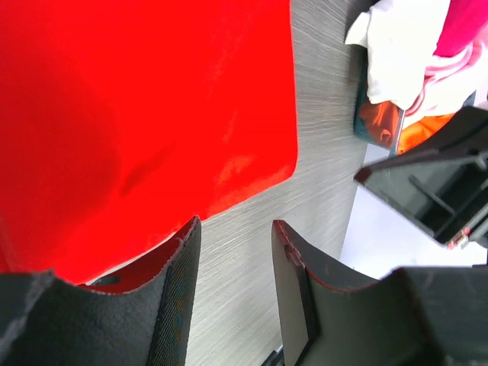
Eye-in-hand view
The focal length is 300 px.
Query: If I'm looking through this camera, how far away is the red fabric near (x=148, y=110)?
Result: About 17.3 centimeters.
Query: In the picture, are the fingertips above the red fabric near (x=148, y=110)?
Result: No.
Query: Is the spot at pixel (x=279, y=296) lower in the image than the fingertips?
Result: Yes.
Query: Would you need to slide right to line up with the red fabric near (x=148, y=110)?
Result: No.
